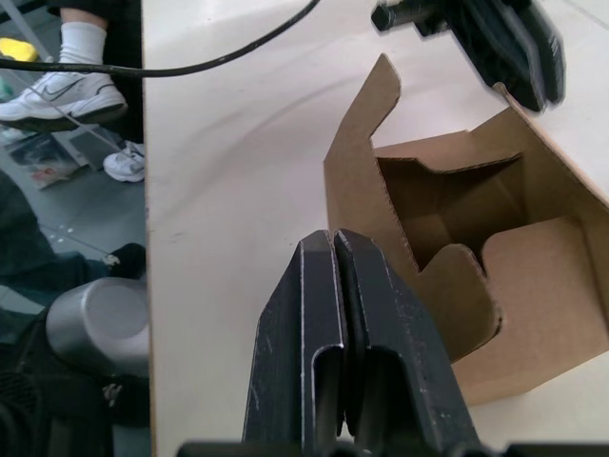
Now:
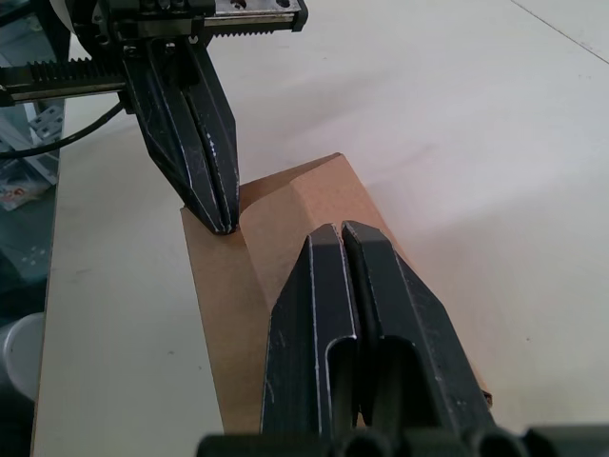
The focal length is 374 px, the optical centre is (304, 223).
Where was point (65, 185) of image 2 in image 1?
[154, 157]
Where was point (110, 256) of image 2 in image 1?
[205, 221]
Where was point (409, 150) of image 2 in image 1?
hidden
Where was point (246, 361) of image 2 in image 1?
hidden
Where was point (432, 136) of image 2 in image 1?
hidden
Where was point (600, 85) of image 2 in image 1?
out of view
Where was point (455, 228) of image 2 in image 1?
hidden
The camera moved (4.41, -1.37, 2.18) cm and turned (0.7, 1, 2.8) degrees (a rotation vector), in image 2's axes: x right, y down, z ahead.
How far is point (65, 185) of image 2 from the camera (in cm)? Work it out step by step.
Match in image 1: (154, 157)
Lens distortion: small
Corrected for the turn = (154, 157) rotated by (-0.7, -1, -2.8) degrees = (144, 169)
Disparity in x = 144 − 65 = 79 px
Pixels from centre = 144 − 304 = -160 px
Depth = (focal length × move right − pixels from centre × move ahead) ÷ disparity = (374 × 4.41 − (-160) × 2.18) ÷ 79 = (1649.34 − (-348.8)) ÷ 79 = 1998.14 ÷ 79 = 25.3 cm
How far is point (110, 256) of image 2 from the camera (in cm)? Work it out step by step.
Match in image 1: (205, 221)
Lens distortion: small
Corrected for the turn = (205, 221) rotated by (-0.7, -1, -2.8) degrees = (198, 231)
Disparity in x = 198 − 110 = 88 px
Pixels from centre = 198 − 304 = -106 px
Depth = (focal length × move right − pixels from centre × move ahead) ÷ disparity = (374 × 4.41 − (-106) × 2.18) ÷ 88 = (1649.34 − (-231.08)) ÷ 88 = 1880.42 ÷ 88 = 21.4 cm
